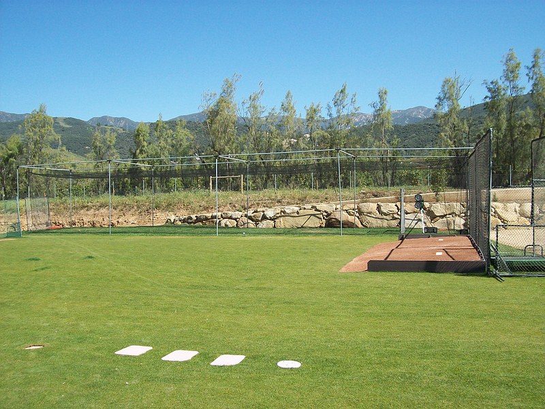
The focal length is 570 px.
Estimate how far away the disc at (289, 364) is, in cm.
535.1
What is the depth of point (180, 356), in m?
5.80
